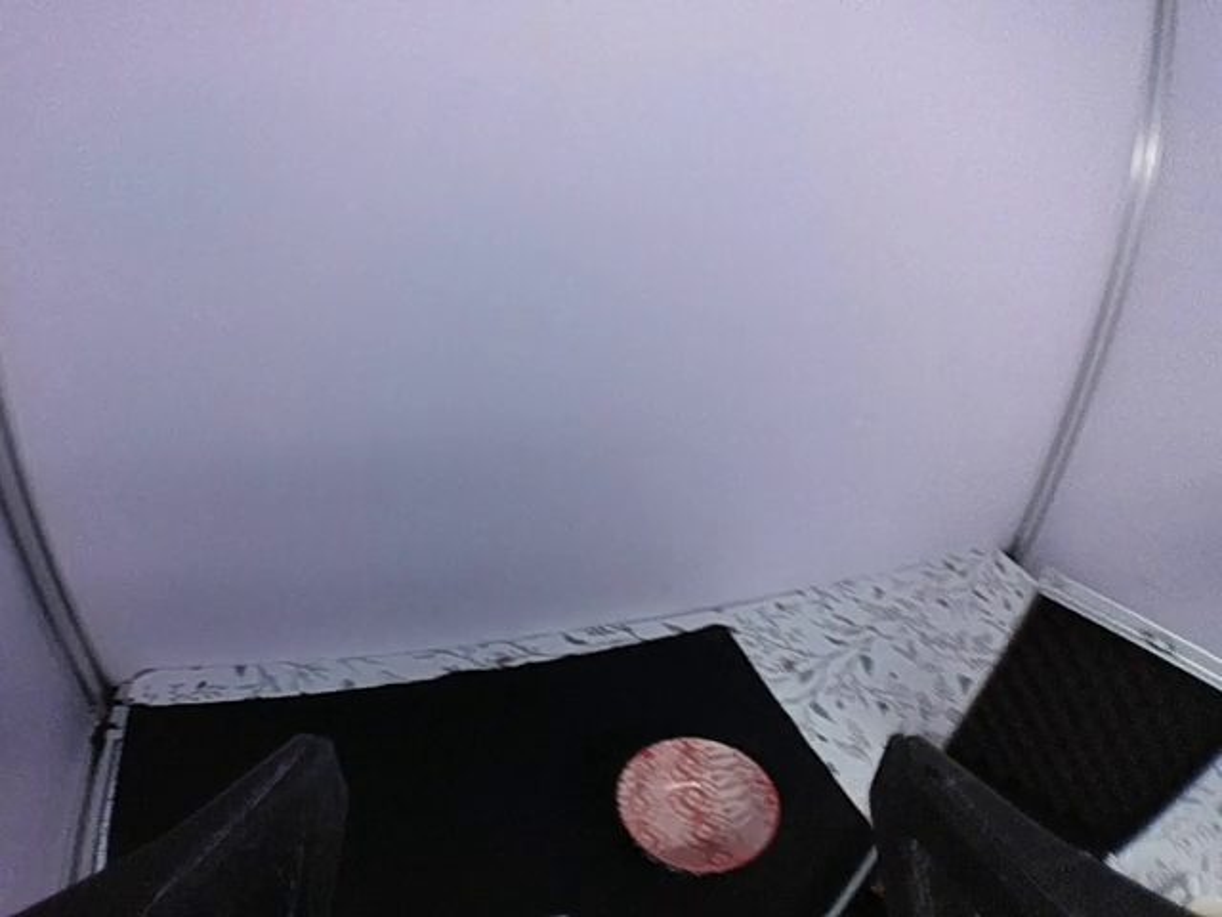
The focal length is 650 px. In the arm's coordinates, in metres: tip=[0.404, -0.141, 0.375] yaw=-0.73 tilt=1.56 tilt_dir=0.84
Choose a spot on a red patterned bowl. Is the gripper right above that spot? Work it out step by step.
Red patterned bowl: pixel (697, 803)
Spot straight below the gripper: below the picture
Offset right in the picture ~ 0.117 m
Offset up in the picture ~ 0.225 m
Picture right, in the arm's axes = (cos(yaw), sin(yaw)) = (cos(-0.73), sin(-0.73)) = (0.745, -0.667)
Picture up, in the arm's axes = (-sin(yaw), cos(yaw)) = (0.667, 0.745)
Move = offset right * picture right + offset up * picture up = 0.117 * (0.745, -0.667) + 0.225 * (0.667, 0.745) = (0.237, 0.090) m
Target = tip + move = (0.404, -0.141) + (0.237, 0.090) = (0.641, -0.051) m
Length of the move = sqrt(0.237**2 + 0.090**2) = 0.254 m
Lined up (within 0.02 m)? 0.254 >= 0.02, so no
